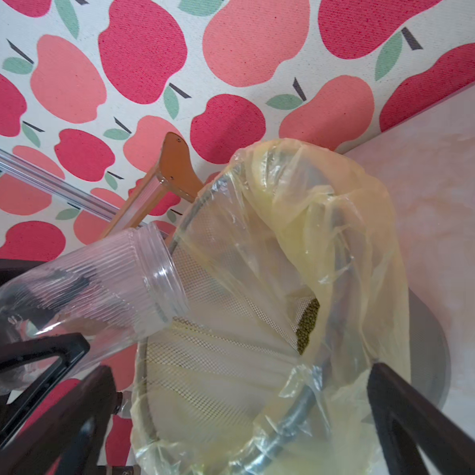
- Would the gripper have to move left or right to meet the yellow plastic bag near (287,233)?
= right
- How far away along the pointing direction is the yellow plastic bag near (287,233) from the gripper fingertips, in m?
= 0.109
